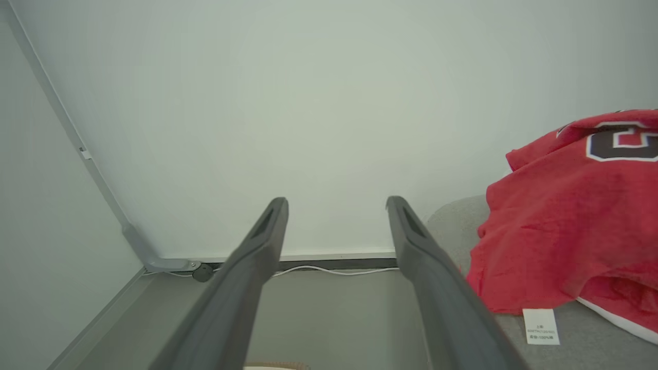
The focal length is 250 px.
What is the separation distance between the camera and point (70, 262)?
592 millimetres

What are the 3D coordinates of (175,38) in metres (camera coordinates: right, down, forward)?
(-0.318, -0.300, 0.515)

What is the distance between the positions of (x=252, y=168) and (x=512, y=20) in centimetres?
60.7

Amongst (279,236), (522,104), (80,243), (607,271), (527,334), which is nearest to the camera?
(279,236)

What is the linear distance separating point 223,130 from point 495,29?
1.927ft

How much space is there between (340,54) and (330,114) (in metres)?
0.12

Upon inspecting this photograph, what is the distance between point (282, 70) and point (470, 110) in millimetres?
393

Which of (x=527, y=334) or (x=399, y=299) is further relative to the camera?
(x=399, y=299)

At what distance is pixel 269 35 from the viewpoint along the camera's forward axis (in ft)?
1.62

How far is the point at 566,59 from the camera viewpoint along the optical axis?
1.459 feet

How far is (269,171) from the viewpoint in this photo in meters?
0.64

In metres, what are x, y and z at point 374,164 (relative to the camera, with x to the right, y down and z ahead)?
(0.106, -0.044, 0.596)

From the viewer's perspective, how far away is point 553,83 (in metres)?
0.47

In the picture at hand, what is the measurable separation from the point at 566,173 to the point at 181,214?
2.710 ft

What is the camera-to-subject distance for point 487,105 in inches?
19.93

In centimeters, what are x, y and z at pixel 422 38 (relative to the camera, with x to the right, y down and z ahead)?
(17.2, -26.8, 46.6)

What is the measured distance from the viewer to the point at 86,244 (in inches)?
24.90

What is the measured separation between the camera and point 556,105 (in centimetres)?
48.5

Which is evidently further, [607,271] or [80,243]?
[80,243]

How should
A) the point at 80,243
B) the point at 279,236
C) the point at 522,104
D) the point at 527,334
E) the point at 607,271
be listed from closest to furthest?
the point at 279,236, the point at 607,271, the point at 527,334, the point at 522,104, the point at 80,243

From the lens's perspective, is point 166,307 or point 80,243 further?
point 166,307

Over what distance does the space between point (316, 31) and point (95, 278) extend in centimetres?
81.9

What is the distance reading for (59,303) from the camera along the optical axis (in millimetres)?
556
